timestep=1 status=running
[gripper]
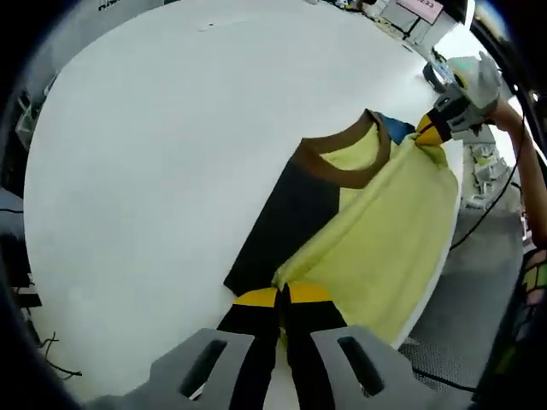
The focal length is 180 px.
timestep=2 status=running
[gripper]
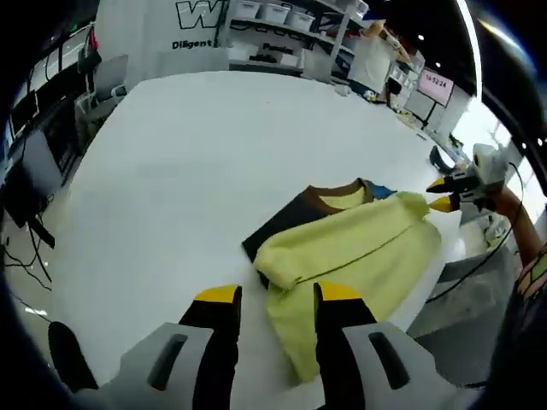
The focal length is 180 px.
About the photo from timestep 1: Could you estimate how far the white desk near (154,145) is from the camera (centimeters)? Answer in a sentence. It's 13.1 cm away.
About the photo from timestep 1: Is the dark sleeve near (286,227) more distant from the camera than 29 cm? no
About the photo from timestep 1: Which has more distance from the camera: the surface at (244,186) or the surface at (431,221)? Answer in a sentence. My answer is the surface at (431,221).
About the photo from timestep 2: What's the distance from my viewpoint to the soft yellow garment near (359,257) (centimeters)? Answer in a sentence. The camera is 20.9 cm from the soft yellow garment near (359,257).
